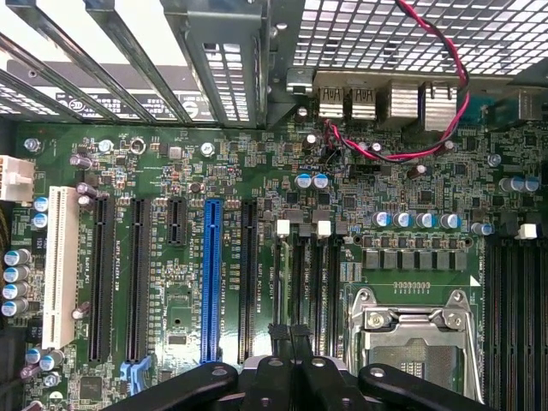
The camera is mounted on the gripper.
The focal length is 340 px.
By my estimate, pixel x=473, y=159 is 20.2 centimeters from the camera.
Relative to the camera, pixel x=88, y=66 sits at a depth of 12.4 centimeters.
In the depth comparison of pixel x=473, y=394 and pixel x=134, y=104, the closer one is pixel x=134, y=104.
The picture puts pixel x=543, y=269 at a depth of 19.8 centimeters.
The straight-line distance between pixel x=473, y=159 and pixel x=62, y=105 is 23.0 centimeters.
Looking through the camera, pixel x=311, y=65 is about 16.0 centimeters away.
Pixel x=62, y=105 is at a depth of 16.8 centimeters.
